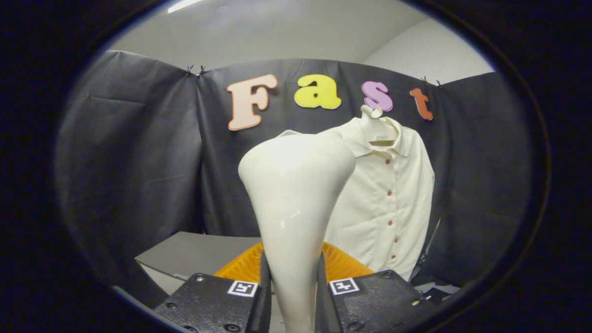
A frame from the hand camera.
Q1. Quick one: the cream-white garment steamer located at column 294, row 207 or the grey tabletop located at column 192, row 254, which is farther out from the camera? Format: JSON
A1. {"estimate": "grey tabletop"}

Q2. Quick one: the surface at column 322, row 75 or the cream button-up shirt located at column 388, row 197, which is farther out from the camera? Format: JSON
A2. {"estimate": "surface at column 322, row 75"}

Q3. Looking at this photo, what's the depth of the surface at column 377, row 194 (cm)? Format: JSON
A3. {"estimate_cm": 38.2}

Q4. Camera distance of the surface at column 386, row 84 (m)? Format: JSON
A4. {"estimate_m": 0.748}

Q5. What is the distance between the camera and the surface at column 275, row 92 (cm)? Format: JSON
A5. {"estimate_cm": 70.1}

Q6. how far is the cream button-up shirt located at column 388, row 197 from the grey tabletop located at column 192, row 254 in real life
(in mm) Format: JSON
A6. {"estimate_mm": 595}

